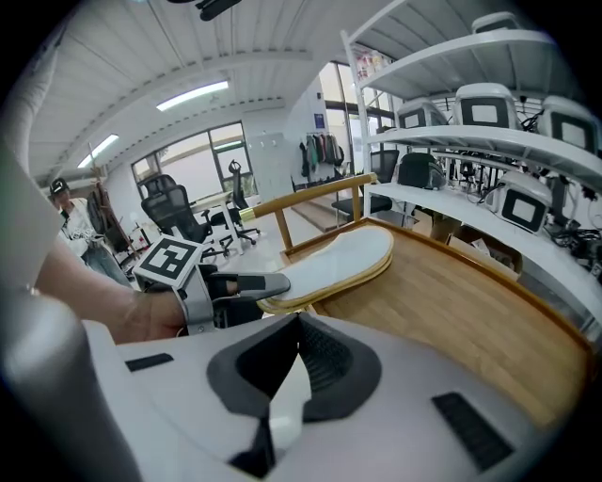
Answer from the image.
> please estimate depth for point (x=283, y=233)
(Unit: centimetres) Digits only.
34.1
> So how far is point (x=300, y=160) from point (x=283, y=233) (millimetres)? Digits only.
4058
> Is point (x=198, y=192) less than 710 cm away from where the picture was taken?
Yes.
